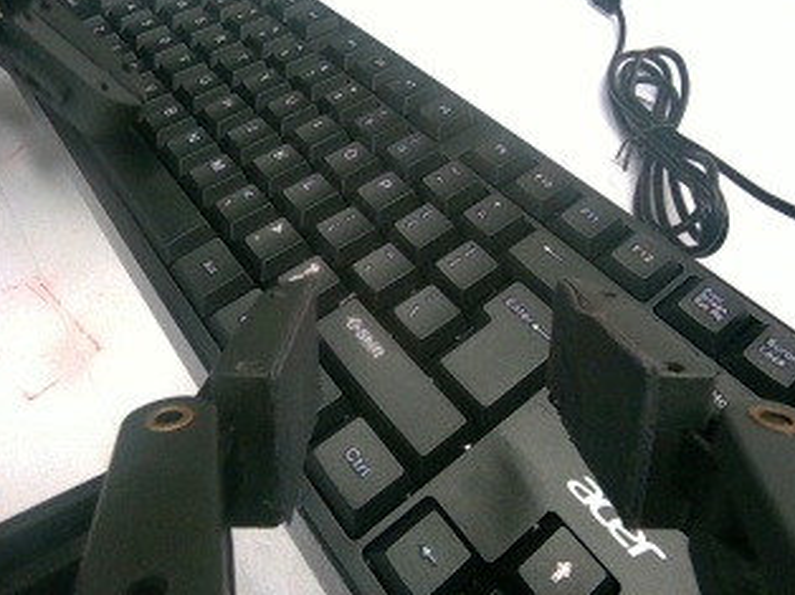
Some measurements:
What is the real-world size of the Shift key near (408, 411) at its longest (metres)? My estimate is 0.048 metres.
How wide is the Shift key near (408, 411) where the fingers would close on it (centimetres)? Somewhere near 1.7 centimetres.
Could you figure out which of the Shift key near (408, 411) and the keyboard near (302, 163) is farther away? The keyboard, I'd say.
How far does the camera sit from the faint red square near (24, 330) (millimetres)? 169 millimetres.
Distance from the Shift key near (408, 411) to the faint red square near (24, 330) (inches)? Approximately 4.9 inches.
